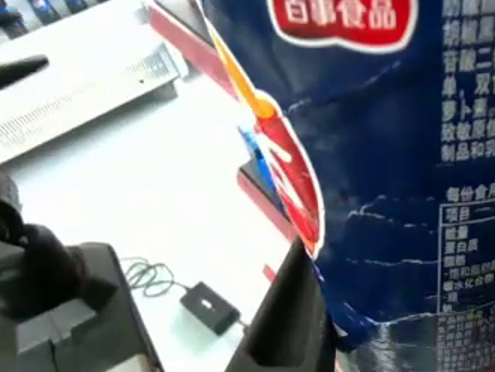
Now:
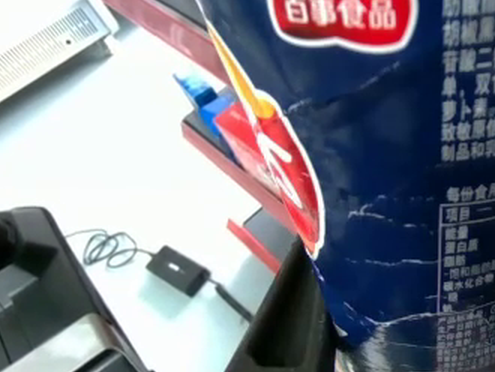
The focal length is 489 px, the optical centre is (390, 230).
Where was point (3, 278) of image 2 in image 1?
[66, 310]
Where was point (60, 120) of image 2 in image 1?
[122, 151]
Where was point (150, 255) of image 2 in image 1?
[185, 289]
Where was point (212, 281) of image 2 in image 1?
[240, 322]
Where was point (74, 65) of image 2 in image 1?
[143, 102]
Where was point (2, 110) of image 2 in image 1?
[71, 136]
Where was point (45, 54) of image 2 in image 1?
[119, 91]
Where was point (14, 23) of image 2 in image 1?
[97, 61]
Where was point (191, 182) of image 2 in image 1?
[234, 223]
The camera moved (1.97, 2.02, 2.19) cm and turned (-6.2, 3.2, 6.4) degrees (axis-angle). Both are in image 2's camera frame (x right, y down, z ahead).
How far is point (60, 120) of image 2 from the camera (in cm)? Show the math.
Same point in image 1: (122, 151)
Lens distortion: small
Without the rotation = (122, 151) rotated by (6.2, -3.2, -6.4) degrees = (69, 126)
Shift in x = 69 - 60 = 9 px, too small to triangulate
Estimated depth ≈ 193.0 cm
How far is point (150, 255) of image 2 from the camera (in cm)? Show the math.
Same point in image 1: (185, 289)
Lens distortion: small
Without the rotation = (185, 289) rotated by (6.2, -3.2, -6.4) degrees = (159, 261)
Shift in x = 159 - 150 = 9 px, too small to triangulate
Estimated depth ≈ 148.3 cm
